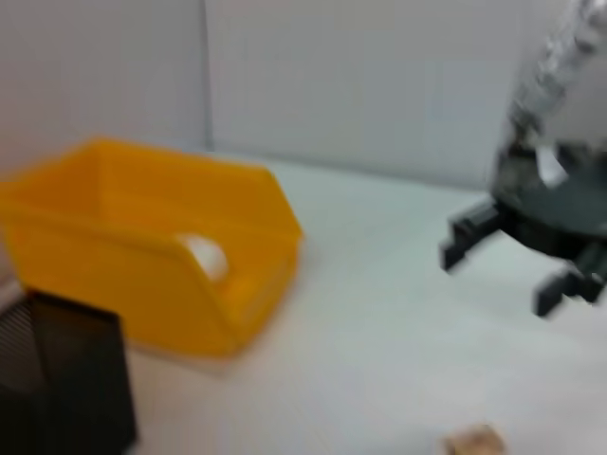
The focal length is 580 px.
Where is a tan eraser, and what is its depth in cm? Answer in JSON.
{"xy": [475, 440], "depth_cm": 38.1}
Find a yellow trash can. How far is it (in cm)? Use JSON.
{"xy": [133, 237], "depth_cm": 39.7}
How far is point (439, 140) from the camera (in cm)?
74.0
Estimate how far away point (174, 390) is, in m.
0.432
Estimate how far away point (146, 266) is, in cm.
41.3
